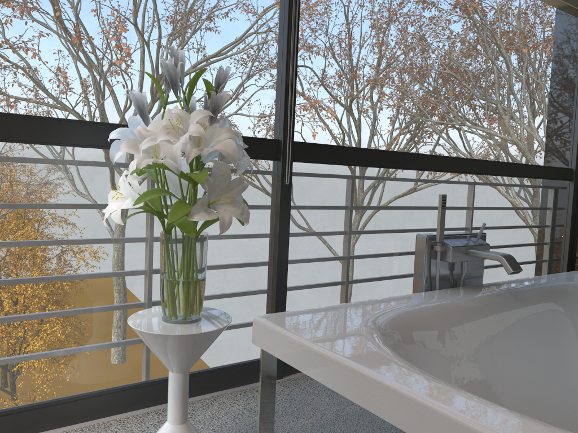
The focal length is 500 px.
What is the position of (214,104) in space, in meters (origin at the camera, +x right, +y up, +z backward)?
(-0.21, 0.30, -1.37)

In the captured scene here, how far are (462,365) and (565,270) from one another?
2504mm

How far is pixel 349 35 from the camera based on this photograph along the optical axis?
1577cm

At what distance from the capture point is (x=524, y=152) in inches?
511

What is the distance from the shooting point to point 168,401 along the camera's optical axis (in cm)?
151

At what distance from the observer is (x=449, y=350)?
1685 mm

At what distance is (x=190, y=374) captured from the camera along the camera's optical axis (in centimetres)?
204

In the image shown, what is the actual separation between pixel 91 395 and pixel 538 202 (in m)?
18.5

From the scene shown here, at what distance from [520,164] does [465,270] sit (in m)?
1.55

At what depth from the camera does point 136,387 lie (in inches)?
75.3

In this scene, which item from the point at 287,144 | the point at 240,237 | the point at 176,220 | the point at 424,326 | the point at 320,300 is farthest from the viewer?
the point at 240,237

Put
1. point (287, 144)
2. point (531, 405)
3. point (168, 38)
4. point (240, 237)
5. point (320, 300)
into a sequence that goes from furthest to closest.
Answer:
point (168, 38)
point (240, 237)
point (320, 300)
point (287, 144)
point (531, 405)

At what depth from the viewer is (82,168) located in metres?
3.34

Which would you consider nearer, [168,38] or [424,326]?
[424,326]

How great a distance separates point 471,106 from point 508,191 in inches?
130

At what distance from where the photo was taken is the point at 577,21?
7.34 m

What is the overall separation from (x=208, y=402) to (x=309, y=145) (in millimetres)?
1185

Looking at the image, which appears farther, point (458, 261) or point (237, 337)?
point (237, 337)

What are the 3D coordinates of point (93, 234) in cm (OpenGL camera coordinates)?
(-128, -15, -328)

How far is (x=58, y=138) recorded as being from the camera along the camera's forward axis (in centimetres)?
168

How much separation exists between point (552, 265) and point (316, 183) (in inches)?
186

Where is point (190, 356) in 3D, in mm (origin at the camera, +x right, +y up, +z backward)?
(-285, -420, -1449)

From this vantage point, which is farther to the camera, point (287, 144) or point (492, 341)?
point (287, 144)
